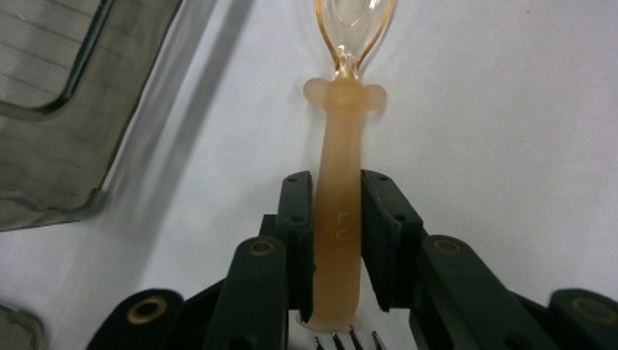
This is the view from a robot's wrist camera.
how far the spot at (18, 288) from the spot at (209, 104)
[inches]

3.7 inches

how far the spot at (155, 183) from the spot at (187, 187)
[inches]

0.5 inches

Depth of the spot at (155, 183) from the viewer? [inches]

4.4 inches

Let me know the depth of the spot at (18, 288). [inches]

4.4 inches

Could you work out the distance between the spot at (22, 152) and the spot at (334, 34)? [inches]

3.9 inches

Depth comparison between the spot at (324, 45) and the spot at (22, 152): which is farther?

the spot at (324, 45)

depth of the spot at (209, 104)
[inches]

4.5 inches

